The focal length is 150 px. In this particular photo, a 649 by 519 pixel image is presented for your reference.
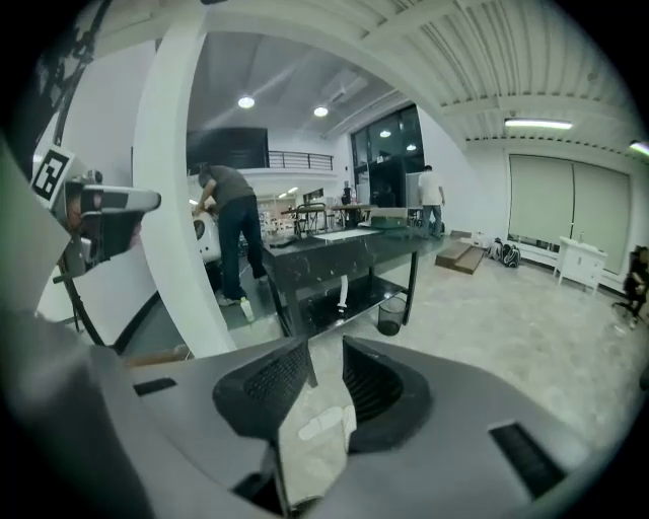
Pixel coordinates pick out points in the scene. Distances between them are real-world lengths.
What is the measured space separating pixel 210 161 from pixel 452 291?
7.330 metres

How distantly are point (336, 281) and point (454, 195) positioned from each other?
4401mm

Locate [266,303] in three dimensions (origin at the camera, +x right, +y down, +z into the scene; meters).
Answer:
(-0.487, 0.351, 1.218)

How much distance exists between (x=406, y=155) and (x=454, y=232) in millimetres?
2954

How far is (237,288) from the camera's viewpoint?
1244 mm

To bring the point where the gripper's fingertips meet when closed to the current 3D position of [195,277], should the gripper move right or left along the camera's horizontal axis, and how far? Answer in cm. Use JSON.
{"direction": "left", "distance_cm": 57.7}

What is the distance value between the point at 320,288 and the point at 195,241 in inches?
38.69

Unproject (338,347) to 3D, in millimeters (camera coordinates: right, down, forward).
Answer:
(106, 655, 1084)

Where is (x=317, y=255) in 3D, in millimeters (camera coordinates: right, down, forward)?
(-24, -22, 582)

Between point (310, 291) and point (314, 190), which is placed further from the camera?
point (314, 190)

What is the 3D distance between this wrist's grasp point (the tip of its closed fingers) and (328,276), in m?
0.522

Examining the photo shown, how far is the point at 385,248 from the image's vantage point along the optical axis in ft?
2.575

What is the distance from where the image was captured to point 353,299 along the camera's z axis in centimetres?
110.5

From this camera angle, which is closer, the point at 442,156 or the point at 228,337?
the point at 228,337

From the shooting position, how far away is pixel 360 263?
70.9cm

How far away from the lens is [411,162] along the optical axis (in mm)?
4107

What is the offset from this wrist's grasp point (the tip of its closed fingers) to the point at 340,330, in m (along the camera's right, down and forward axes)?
(0.143, 0.541, 1.138)

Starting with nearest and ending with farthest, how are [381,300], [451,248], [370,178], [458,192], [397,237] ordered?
[397,237] < [381,300] < [451,248] < [458,192] < [370,178]

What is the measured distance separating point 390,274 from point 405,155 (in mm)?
4877

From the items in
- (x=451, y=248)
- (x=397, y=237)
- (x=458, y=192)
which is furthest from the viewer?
(x=458, y=192)

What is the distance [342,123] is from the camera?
4.875 metres

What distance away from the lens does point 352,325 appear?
1.297m

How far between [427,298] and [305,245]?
1.673 metres

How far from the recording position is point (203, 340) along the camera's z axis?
635 mm

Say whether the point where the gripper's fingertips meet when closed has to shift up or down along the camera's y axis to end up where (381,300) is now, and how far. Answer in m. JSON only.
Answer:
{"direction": "down", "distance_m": 0.230}

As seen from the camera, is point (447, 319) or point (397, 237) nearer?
point (397, 237)

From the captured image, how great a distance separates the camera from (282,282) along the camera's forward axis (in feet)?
1.741
